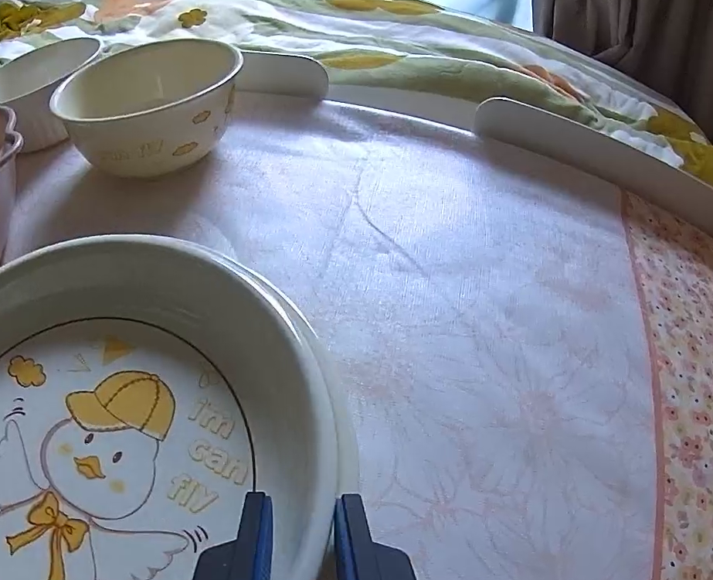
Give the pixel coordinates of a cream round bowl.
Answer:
(151, 102)

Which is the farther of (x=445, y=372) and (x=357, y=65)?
(x=357, y=65)

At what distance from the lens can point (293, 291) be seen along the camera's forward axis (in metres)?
0.21

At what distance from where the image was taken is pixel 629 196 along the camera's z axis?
0.30 meters

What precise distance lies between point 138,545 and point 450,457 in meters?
0.12

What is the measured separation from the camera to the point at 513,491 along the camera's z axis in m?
0.16

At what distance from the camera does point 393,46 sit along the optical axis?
33.17 inches

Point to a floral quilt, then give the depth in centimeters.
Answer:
(375, 25), 89.8 centimeters

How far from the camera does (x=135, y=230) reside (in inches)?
9.19

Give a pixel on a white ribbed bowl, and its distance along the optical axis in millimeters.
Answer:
(28, 83), 304 millimeters

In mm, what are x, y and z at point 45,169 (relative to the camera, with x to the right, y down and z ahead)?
(-206, -94, 271)

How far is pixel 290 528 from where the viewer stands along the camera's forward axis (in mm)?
115

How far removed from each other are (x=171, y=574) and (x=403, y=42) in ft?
3.13

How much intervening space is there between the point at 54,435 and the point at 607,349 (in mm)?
247

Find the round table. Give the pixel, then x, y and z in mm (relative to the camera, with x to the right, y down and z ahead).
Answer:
(491, 326), at (63, 15, 214)

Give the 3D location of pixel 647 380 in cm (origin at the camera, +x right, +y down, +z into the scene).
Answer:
(14.9, 3.7, 20.6)

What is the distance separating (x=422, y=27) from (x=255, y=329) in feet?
3.14

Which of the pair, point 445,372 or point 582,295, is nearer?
point 445,372

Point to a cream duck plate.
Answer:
[113,450]

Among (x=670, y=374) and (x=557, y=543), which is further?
(x=670, y=374)

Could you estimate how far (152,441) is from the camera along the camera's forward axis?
0.14 meters

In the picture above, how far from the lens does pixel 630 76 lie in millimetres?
1067
